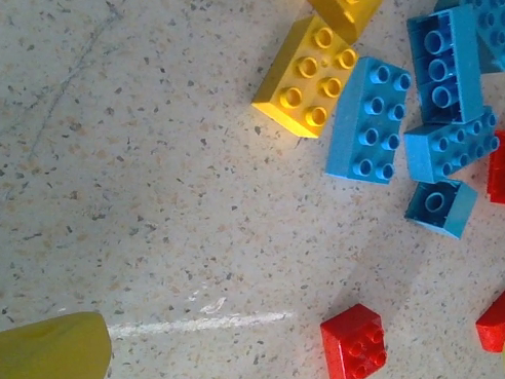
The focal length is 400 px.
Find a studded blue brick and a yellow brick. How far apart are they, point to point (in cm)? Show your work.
Studded blue brick: pixel (372, 109), depth ≈ 20.2 cm
Yellow brick: pixel (301, 88), depth ≈ 18.5 cm
Difference in the image plane ≈ 3.6 cm
Depth difference = 20.2 − 18.5 = 1.7 cm
Total distance = √(difference in the image plane² + depth difference²) = √(3.6² + 1.7²) = 4.0 cm
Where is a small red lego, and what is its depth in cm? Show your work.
Location: (353, 335)
Opposite edges: (325, 352), (383, 342)
Size in the image = √((383 − 325)² + (352 − 342)²) = 59 px
Actual size ≈ 3.5 cm
Depth = focal length × actual size ÷ size in the image = 400 × 3.5 ÷ 59 = 23.7 cm
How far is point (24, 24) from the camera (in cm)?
14.3
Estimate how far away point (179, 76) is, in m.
0.174
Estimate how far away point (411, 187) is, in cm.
26.0
